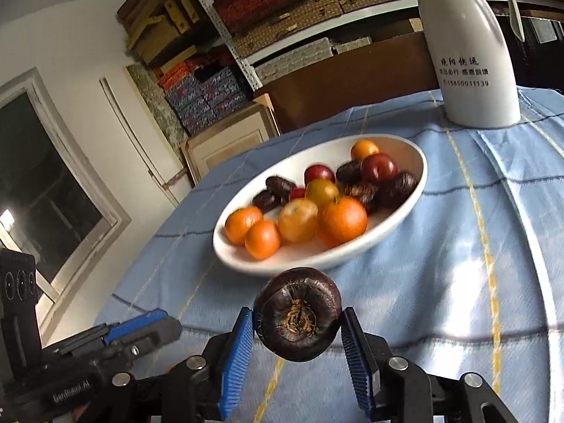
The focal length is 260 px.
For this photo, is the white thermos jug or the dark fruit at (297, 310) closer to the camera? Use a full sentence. When the white thermos jug and the dark fruit at (297, 310) are compared by distance to the camera, the closer is the dark fruit.
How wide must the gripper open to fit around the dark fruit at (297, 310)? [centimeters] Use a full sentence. A grasp on the dark fruit at (297, 310) requires a jaw opening of about 4.1cm.
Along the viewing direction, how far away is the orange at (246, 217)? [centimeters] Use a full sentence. From where the picture was taken, the orange at (246, 217) is about 28.2cm away.
